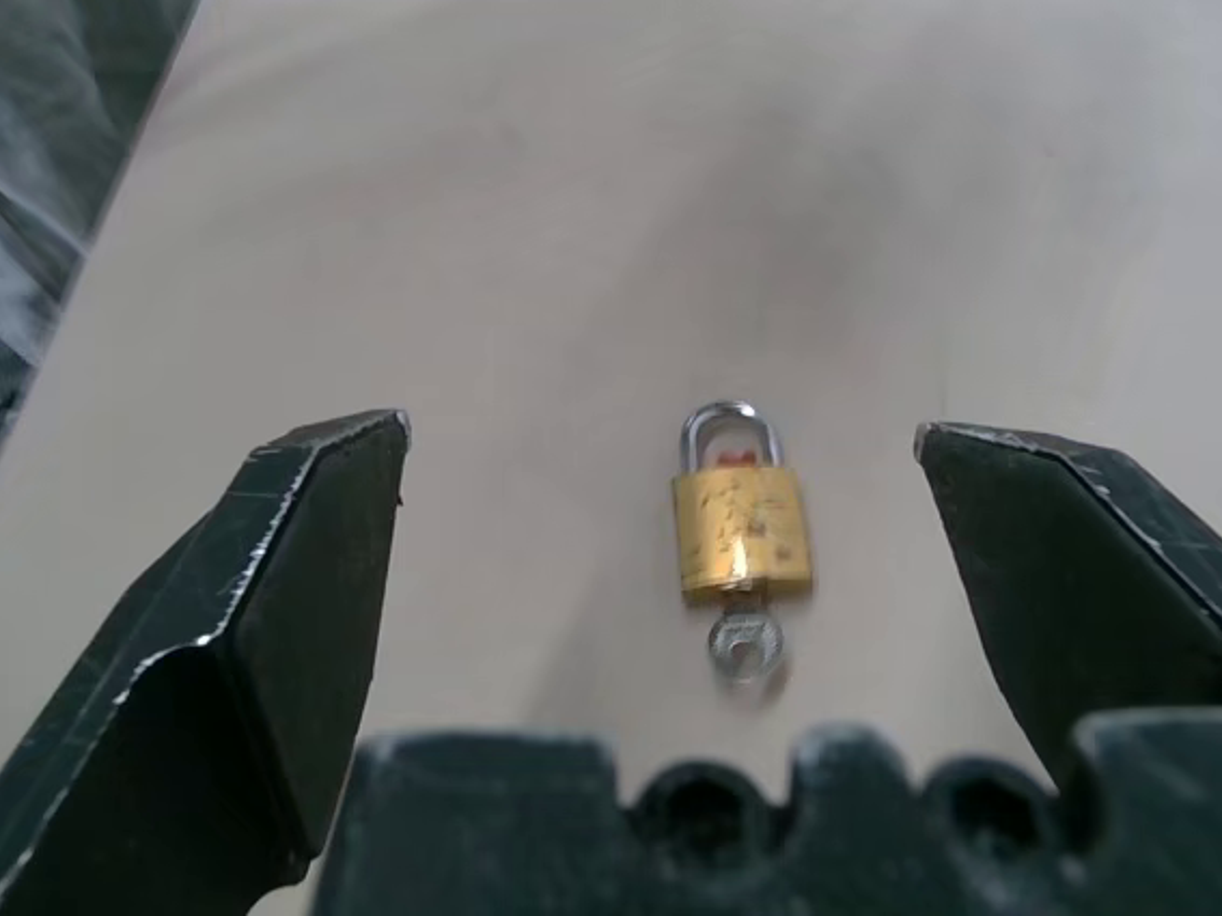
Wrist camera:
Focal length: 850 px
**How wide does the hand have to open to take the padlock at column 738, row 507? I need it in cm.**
2.2 cm or so.

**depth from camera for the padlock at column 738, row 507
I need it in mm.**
I'd say 145 mm.

